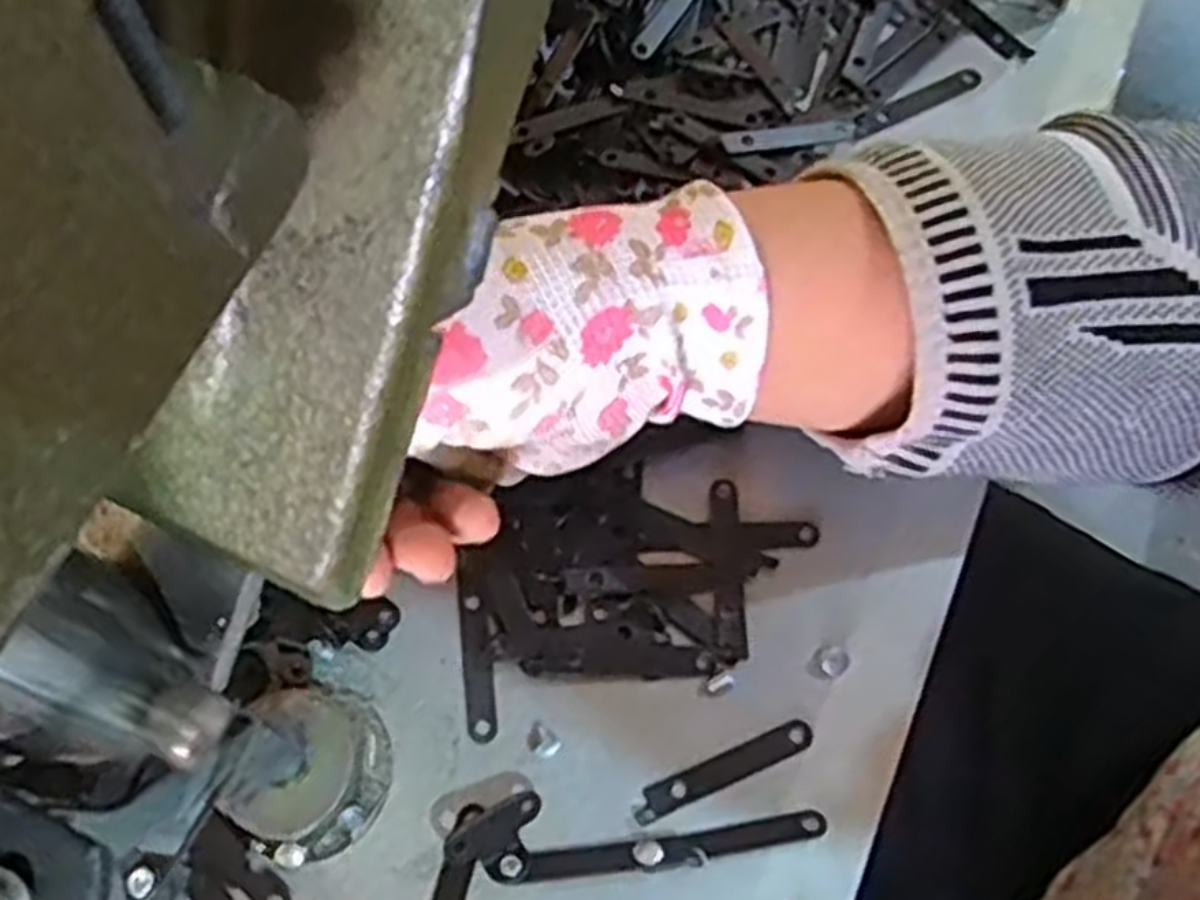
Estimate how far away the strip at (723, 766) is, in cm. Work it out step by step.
Edges: (634, 812), (813, 730)
Actual size ≈ 5.5 cm
Size in the image = √((813 − 634)² + (812 − 730)²) = 197 px
Focal length ≈ 1080 px
Depth = focal length × actual size / size in the image = 1080 × 5.5 / 197 = 30.2 cm
